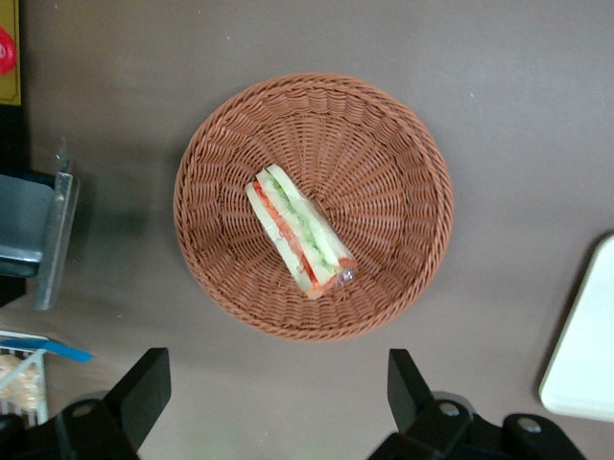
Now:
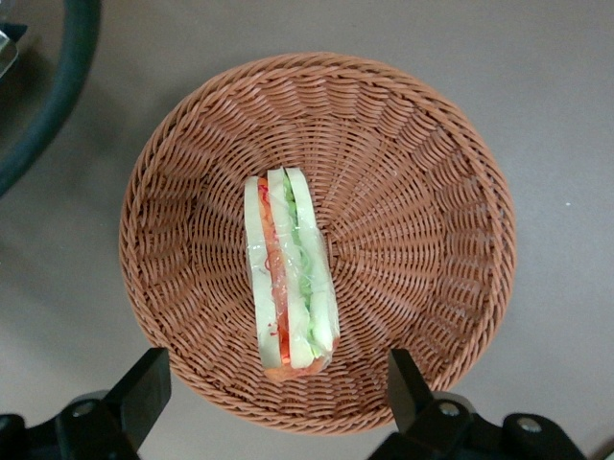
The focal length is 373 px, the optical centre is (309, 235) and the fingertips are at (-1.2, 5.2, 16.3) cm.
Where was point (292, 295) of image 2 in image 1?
[303, 244]
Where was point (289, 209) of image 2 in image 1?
[279, 193]
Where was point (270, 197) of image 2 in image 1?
[264, 192]
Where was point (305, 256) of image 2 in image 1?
[301, 217]
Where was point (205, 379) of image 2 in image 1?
[265, 321]
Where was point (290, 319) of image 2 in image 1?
[307, 258]
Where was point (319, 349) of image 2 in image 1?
[332, 267]
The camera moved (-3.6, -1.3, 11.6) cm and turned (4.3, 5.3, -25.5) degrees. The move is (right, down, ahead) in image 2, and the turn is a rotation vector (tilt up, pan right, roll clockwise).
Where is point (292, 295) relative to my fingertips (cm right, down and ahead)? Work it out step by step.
Match in image 1: (303, 244)
Lens distortion: small
With the camera's turn undone = (303, 244) rotated by (-4.3, -5.3, 25.5) degrees = (260, 260)
Parallax in y = 260 − 295 = -35 px
Pixels from centre = 260 − 235 = 25 px
Depth = (focal length × move down − pixels from centre × move ahead) ÷ parallax = (373 × (-1.3) − 25 × 11.6) ÷ (-35) = (-484.9 − 290) ÷ (-35) = -774.9 ÷ (-35) = 22.1 cm
Right of the camera = (x − centre x) × depth ÷ focal length = (292 − 309) × 22.1 ÷ 373 = -1.0 cm
Down from the camera = (y − centre y) × depth ÷ focal length = (295 − 235) × 22.1 ÷ 373 = 3.6 cm
Offset = (right, down, depth) − fingertips = (-1.0, 3.6, 22.1) − (-1.2, 5.2, 16.3) = (0.2, -1.6, 5.8) cm
Is that point where the fingertips would close? no
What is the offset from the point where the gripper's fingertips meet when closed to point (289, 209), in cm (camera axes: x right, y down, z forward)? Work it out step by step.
Match in image 1: (279, 193)
Lens distortion: small
With the camera's turn undone = (279, 193) rotated by (-4.3, -5.3, 25.5) degrees = (260, 204)
Parallax in x = 260 − 289 = -29 px
Pixels from centre = 260 − 309 = -49 px
Depth = (focal length × move right − pixels from centre × move ahead) ÷ parallax = (373 × (-3.6) − (-49) × 11.6) ÷ (-29) = (-1342.8 − (-568.4)) ÷ (-29) = -774.4 ÷ (-29) = 26.7 cm
Right of the camera = (x − centre x) × depth ÷ focal length = (289 − 309) × 26.7 ÷ 373 = -1.4 cm
Down from the camera = (y − centre y) × depth ÷ focal length = (209 − 235) × 26.7 ÷ 373 = -1.9 cm
Offset = (right, down, depth) − fingertips = (-1.4, -1.9, 26.7) − (-1.2, 5.2, 16.3) = (-0.2, -7.1, 10.4) cm
Is that point where the fingertips would close? no
